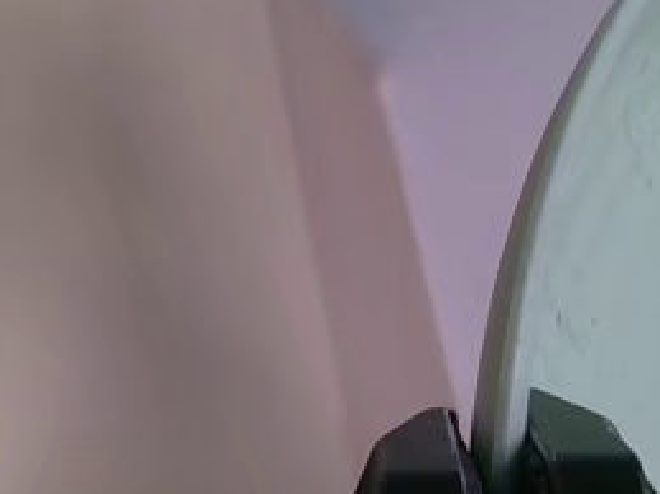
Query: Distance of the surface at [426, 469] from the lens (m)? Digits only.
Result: 0.075
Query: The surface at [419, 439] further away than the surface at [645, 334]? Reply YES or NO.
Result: NO
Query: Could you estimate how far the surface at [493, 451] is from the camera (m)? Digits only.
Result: 0.080
